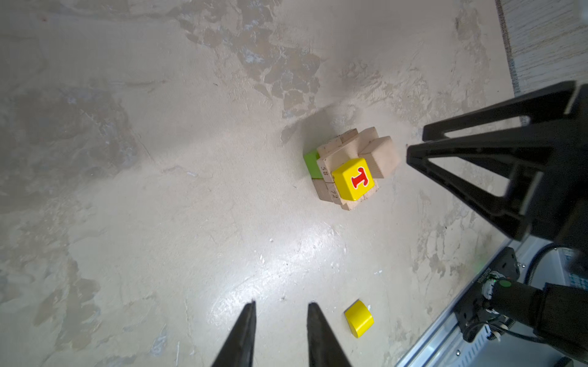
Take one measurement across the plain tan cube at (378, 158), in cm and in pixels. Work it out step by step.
True span ≈ 3.4 cm
Edges: (368, 166), (395, 147)
Apparent span = √((395 − 368)² + (166 − 147)²) = 33 px
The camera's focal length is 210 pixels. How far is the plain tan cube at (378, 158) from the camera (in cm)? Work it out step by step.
Distance = focal length × true span ÷ apparent span = 210 × 3.4 ÷ 33 = 21.6 cm
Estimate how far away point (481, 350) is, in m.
0.40
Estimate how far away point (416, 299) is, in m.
0.34
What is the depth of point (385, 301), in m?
0.31
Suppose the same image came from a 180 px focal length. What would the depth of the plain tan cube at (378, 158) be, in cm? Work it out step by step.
Distance = focal length × true span ÷ apparent span = 180 × 3.4 ÷ 33 = 18.5 cm
